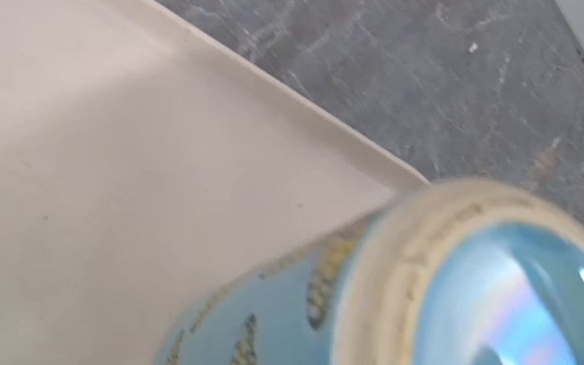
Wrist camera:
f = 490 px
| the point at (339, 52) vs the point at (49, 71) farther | point at (339, 52) |
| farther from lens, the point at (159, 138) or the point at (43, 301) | point at (159, 138) |
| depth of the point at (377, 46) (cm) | 29 |
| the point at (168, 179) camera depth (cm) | 19 |
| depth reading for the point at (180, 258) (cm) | 19 |
